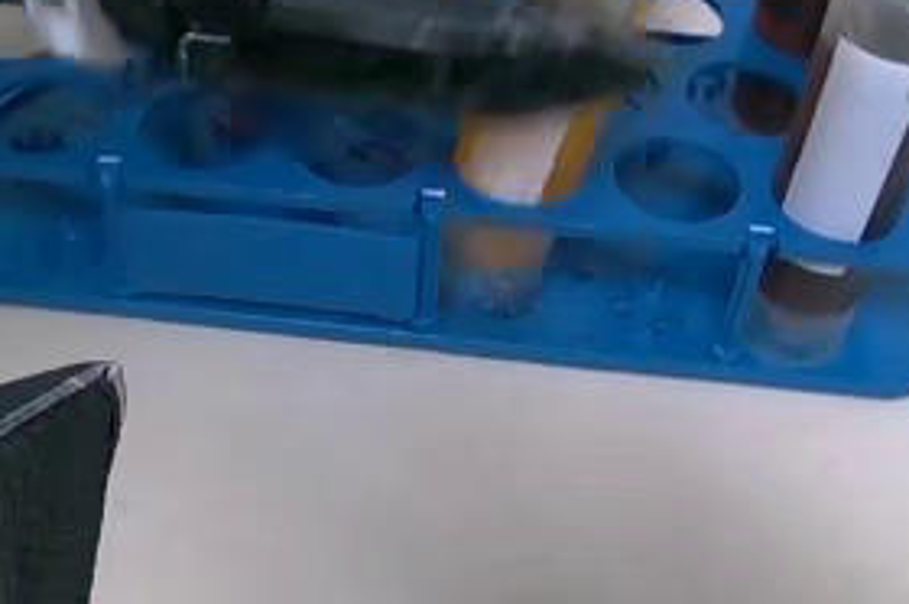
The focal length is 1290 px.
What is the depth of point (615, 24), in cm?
23.1
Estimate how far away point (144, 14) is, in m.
0.237
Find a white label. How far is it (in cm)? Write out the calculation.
Position in the image: (868, 105)
Opposite edges: (809, 128), (895, 158)
Apparent size = sqrt((895 - 809)**2 + (158 - 128)**2) = 91 px
True size ~ 1.7 cm
Depth = focal length * true size / apparent size = 1290 * 1.7 / 91 = 24.1 cm
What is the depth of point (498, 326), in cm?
29.4
